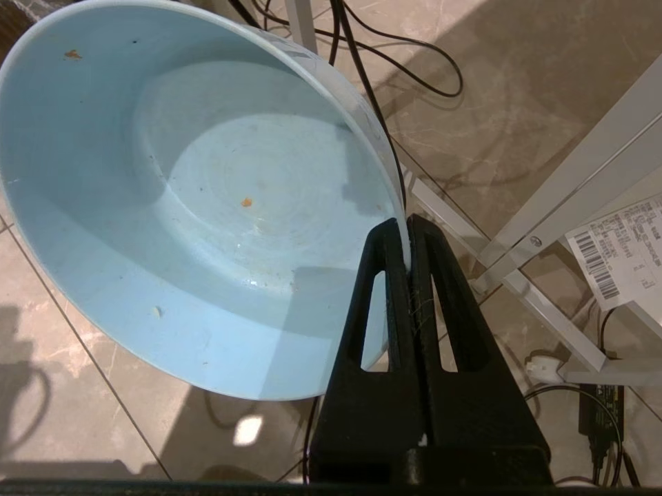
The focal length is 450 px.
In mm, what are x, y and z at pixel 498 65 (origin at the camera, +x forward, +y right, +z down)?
(807, 314, -345)

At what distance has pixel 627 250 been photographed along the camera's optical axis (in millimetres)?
398

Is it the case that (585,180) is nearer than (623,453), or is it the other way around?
(585,180)

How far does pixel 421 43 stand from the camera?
0.837 metres

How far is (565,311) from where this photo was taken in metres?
0.682

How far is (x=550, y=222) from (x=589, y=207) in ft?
0.179

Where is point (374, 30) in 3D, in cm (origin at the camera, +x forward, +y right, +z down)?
(85.9, 8.5, -42.6)

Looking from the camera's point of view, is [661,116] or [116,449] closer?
[661,116]

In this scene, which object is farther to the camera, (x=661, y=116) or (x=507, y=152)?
(x=507, y=152)

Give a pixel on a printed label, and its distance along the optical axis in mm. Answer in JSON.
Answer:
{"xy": [643, 244], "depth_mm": 399}

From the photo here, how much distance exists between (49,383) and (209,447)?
0.271 meters

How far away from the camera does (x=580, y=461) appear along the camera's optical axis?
2.040ft

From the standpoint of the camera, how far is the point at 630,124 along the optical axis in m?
0.238

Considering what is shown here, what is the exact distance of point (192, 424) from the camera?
0.669 m

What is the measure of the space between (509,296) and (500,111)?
341 mm

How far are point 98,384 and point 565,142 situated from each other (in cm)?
86.9

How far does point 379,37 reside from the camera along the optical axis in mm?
852

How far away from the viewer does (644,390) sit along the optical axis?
2.157ft
